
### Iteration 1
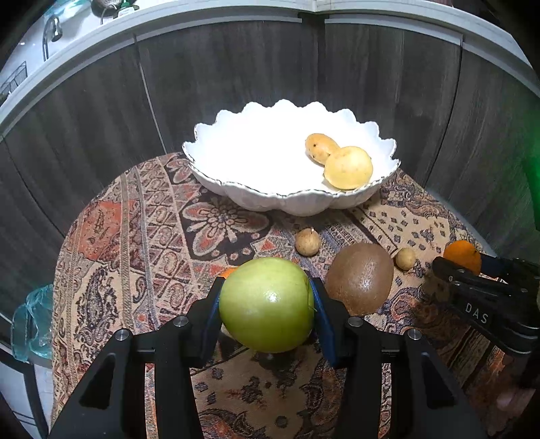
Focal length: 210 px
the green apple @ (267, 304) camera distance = 8 centimeters

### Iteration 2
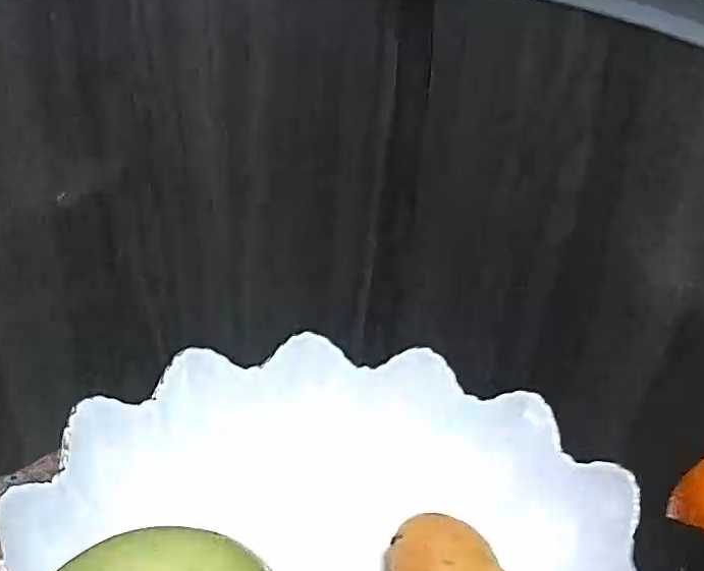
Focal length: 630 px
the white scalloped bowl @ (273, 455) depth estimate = 30 centimeters

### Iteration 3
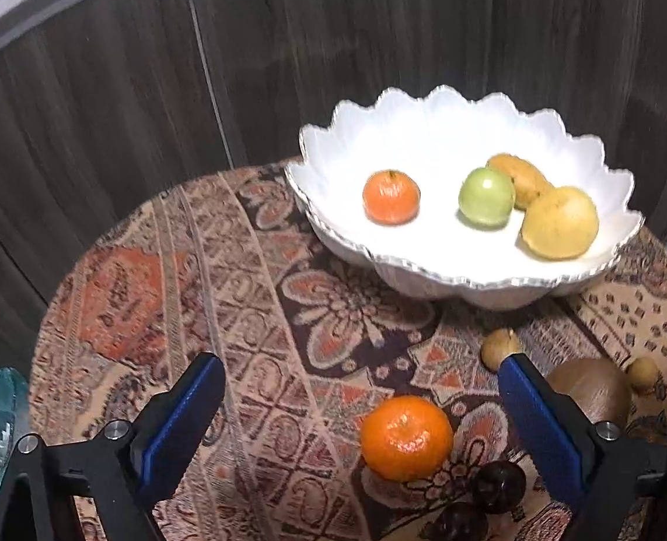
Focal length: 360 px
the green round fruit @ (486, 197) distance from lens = 25 centimeters
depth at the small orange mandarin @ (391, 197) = 27 centimeters
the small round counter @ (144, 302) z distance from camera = 27 centimeters
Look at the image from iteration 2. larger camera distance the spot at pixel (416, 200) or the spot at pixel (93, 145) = The spot at pixel (416, 200)
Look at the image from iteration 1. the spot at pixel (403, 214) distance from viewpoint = 23 centimeters
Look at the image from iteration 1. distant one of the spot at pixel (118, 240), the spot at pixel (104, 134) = The spot at pixel (104, 134)
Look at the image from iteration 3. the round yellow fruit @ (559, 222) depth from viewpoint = 21 centimeters
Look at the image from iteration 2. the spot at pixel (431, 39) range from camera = 45 centimeters
